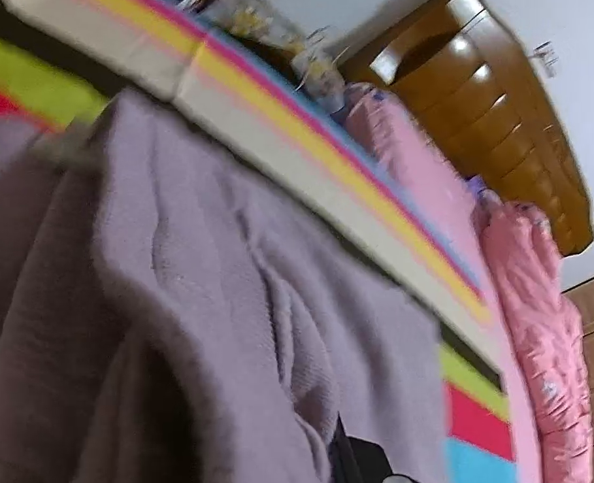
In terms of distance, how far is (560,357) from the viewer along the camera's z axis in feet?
3.48

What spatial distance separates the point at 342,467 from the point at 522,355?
119.2 centimetres

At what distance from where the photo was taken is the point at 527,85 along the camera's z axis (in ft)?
4.63

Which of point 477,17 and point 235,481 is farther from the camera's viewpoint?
point 477,17

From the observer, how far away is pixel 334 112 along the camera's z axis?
1234 mm

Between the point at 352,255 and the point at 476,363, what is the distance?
0.27 meters

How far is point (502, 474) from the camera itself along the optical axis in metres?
0.41

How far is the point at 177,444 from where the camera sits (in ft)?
0.21

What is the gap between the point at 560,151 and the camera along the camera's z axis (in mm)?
1616

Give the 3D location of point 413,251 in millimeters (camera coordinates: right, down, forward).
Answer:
(140, 9, 477)

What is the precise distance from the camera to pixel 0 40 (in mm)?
181

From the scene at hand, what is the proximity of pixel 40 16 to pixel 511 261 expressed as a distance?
1339 mm

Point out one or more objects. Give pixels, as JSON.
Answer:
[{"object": "pants", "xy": [170, 380]}]

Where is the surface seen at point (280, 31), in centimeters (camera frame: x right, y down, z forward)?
(-4.0, -65.3, 113.3)

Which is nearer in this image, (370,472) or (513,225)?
(370,472)

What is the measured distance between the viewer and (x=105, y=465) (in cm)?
6.2

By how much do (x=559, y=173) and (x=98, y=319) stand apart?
212.4 cm

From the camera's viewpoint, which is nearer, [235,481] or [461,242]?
[235,481]
